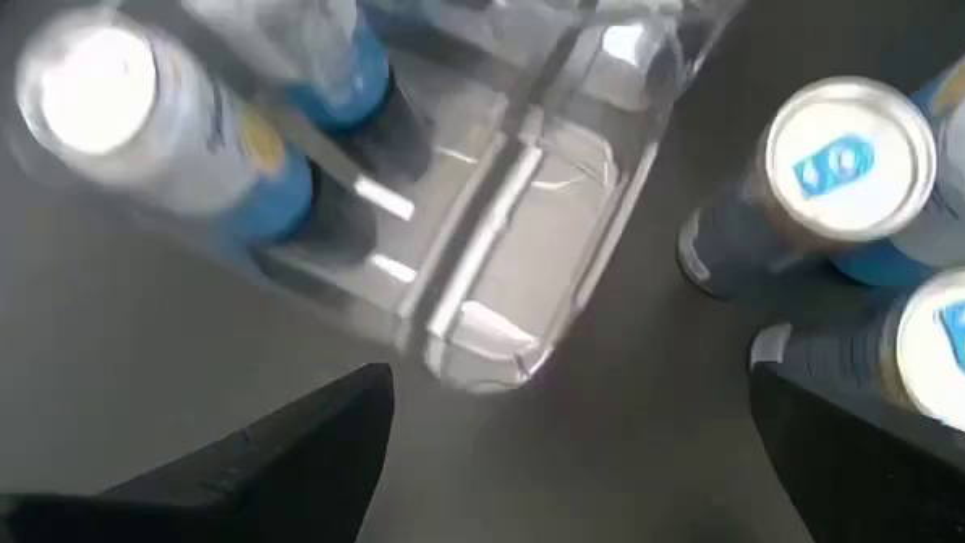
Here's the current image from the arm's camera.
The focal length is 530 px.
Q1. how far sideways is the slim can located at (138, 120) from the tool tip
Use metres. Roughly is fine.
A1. 0.16 m left.

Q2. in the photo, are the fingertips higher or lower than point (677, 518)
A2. Higher.

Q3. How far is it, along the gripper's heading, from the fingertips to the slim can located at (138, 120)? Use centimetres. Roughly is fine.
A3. 11 cm.

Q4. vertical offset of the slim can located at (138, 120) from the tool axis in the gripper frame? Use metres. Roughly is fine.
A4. 0.05 m up.

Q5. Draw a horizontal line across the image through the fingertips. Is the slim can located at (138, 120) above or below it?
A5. Above.

